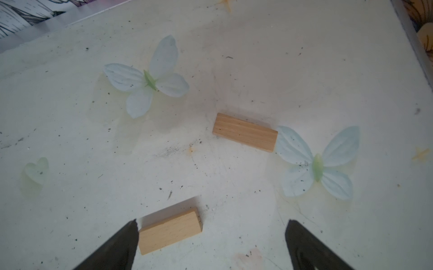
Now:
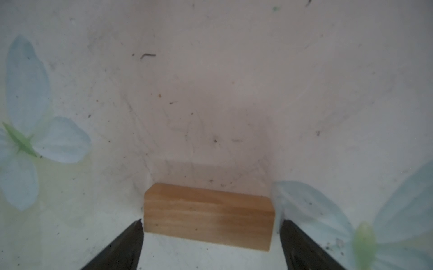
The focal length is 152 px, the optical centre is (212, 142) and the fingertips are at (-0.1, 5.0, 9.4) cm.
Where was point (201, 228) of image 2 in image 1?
[242, 134]
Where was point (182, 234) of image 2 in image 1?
[231, 136]
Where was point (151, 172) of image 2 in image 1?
[217, 109]
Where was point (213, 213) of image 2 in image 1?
[249, 127]
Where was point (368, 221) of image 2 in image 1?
[320, 153]
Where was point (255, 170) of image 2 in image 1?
[269, 118]
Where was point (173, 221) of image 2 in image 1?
[229, 129]
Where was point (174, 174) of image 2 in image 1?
[229, 112]
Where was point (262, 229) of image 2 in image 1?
[270, 139]
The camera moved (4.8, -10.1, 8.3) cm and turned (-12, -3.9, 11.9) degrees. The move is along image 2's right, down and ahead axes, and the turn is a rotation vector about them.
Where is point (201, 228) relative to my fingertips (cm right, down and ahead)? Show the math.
In image 1: (242, 134)
Lens distortion: small
With the camera's turn undone = (242, 134) rotated by (12, 3.9, -11.9) degrees = (248, 93)
Parallax in y = 93 − 228 = -135 px
Pixels from centre = 93 − 142 = -49 px
Depth = (focal length × move down − pixels from centre × move ahead) ÷ parallax = (152 × (-10.1) − (-49) × 8.3) ÷ (-135) = (-1535.2 − (-406.7)) ÷ (-135) = -1128.5 ÷ (-135) = 8.4 cm
Right of the camera ≈ -0.6 cm
Down from the camera ≈ 4.4 cm
From the fingertips = (right, down, depth) − fingertips = (-0.6, 4.4, 8.4) − (-0.1, 5.0, 9.4) = (-0.5, -0.6, -1.0) cm
Between the fingers? maybe
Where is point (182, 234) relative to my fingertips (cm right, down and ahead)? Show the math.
In image 1: (231, 136)
Lens distortion: small
With the camera's turn undone = (231, 136) rotated by (12, 3.9, -11.9) degrees = (237, 98)
Parallax in y = 98 − 234 = -136 px
Pixels from centre = 98 − 142 = -44 px
Depth = (focal length × move down − pixels from centre × move ahead) ÷ parallax = (152 × (-10.1) − (-44) × 8.3) ÷ (-136) = (-1535.2 − (-365.2)) ÷ (-136) = -1170 ÷ (-136) = 8.6 cm
Right of the camera ≈ -1.7 cm
Down from the camera ≈ 4.9 cm
From the fingertips = (right, down, depth) − fingertips = (-1.7, 4.9, 8.6) − (-0.1, 5.0, 9.4) = (-1.6, -0.1, -0.8) cm
Between the fingers? yes
